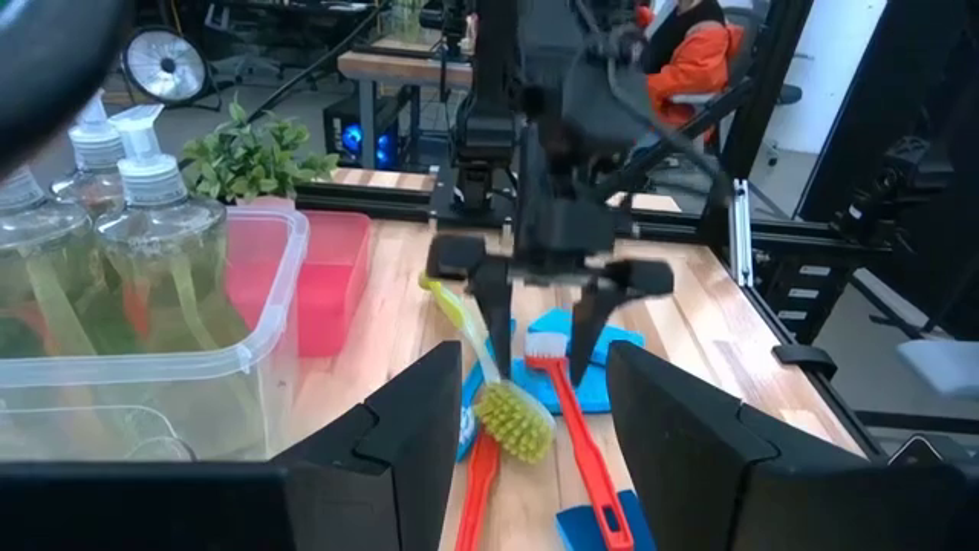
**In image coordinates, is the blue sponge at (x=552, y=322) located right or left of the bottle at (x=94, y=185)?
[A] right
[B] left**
[A] right

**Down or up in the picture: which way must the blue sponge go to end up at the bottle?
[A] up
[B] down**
[A] up

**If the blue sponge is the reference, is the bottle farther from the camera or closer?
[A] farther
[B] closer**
[B] closer

